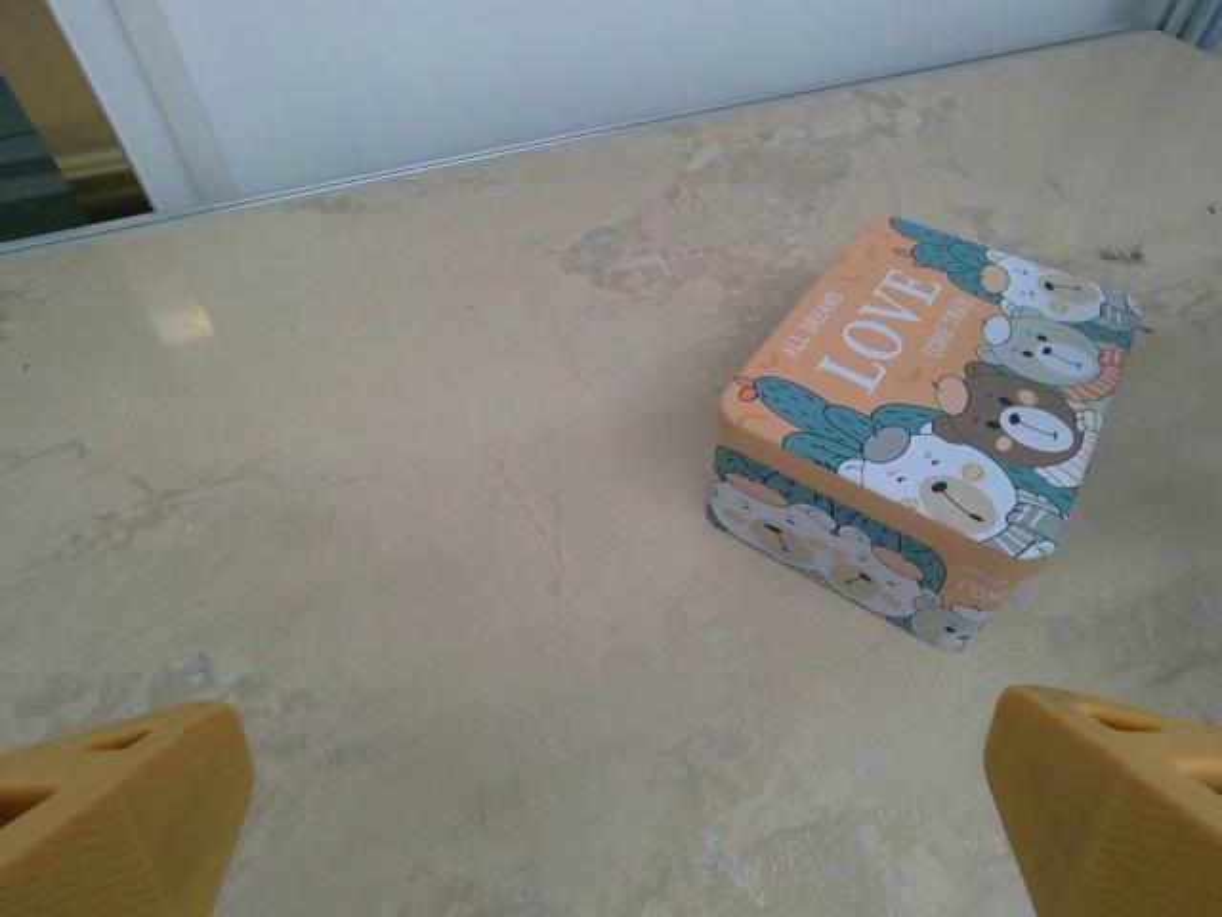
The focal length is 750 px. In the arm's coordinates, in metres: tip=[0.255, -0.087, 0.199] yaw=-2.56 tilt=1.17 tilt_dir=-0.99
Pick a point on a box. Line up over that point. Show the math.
Box: pixel (909, 428)
Where the gripper would land: below the image
Offset right in the image: about 0.115 m
Offset up in the image: about 0.159 m
Image right, in the arm's axes = (cos(yaw), sin(yaw)) = (cos(-2.56), sin(-2.56)) = (-0.836, -0.549)
Image up, in the arm's axes = (-sin(yaw), cos(yaw)) = (0.549, -0.836)
Move = offset right * image right + offset up * image up = 0.115 * (-0.836, -0.549) + 0.159 * (0.549, -0.836) = (-0.009, -0.196) m
New position = tip + move = (0.255, -0.087) + (-0.009, -0.196) = (0.246, -0.283) m
Distance to move = sqrt((-0.009)^2 + (-0.196)^2) = 0.196 m
Lined up before moving (within 0.02 m)? 0.196 >= 0.02, so no
